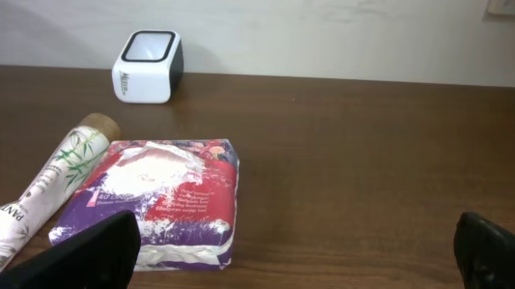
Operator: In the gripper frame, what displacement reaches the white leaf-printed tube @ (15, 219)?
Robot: Left: 9.1 in / down: 4.6 in / forward: 4.9 in
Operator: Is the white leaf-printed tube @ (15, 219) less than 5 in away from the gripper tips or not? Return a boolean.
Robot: False
